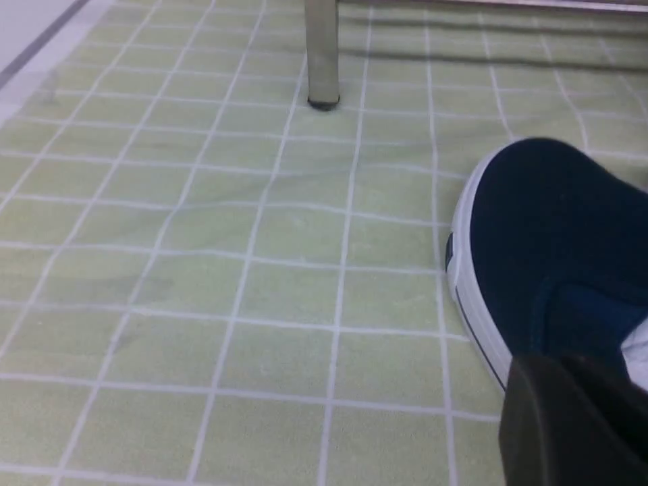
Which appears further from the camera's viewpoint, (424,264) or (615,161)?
(615,161)

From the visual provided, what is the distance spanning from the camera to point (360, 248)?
1.038 feet

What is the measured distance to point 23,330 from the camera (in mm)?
274

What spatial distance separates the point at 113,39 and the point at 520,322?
410mm

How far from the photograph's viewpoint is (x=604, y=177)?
0.276 meters

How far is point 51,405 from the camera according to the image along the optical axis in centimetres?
24.6

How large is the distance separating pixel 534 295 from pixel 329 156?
18.1 centimetres

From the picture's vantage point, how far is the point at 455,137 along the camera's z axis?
0.397m

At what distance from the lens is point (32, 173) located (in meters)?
0.363

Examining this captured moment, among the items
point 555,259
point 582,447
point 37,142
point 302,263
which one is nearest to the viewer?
point 582,447

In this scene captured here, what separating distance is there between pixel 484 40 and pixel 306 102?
0.580ft

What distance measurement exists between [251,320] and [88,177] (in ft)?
0.499

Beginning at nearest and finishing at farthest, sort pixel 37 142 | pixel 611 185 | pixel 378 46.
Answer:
1. pixel 611 185
2. pixel 37 142
3. pixel 378 46

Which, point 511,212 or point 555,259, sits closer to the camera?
point 555,259

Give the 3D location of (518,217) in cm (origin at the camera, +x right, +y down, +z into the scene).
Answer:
(8.6, -1.1, 27.3)

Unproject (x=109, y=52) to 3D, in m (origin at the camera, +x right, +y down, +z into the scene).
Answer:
(-0.169, -0.150, 0.481)

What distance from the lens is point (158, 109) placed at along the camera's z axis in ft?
1.372

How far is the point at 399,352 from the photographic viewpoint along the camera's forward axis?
0.268 m

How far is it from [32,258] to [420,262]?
0.197 metres

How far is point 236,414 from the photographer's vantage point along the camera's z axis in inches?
9.59

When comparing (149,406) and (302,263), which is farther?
(302,263)

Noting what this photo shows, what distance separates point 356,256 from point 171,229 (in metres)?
0.100

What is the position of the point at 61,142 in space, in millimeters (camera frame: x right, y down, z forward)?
(-167, -64, 388)
